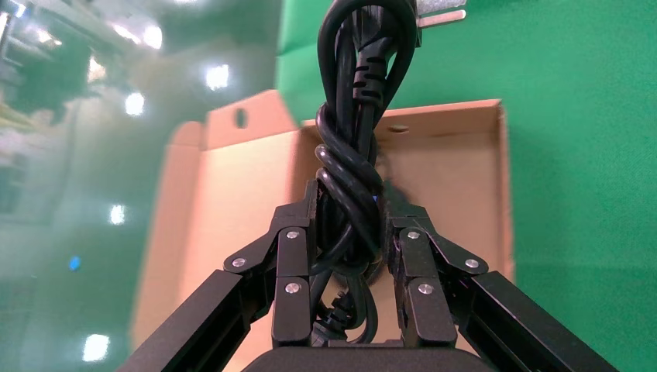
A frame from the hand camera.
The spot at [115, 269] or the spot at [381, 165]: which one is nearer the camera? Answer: spot at [381, 165]
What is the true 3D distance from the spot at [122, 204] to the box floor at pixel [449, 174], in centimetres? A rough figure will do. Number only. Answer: 47
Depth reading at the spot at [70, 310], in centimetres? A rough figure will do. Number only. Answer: 49
